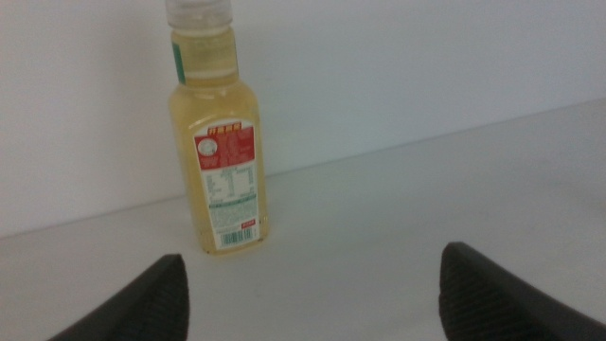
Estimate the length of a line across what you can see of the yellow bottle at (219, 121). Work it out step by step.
Physical size ≈ 5.8 cm
Edge pixels: (174, 130), (257, 115)
Size in pixels = √((257 - 174)² + (130 - 115)²) = 84 px
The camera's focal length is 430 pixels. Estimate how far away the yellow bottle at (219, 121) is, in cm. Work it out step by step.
Depth = focal length × physical size / size in pixels = 430 × 5.8 / 84 = 29.7 cm
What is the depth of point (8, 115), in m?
0.343
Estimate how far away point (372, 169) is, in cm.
46.3
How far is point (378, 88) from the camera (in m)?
0.462
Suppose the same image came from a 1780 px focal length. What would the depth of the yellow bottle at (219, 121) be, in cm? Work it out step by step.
Depth = focal length × physical size / size in pixels = 1780 × 5.8 / 84 = 122.9 cm
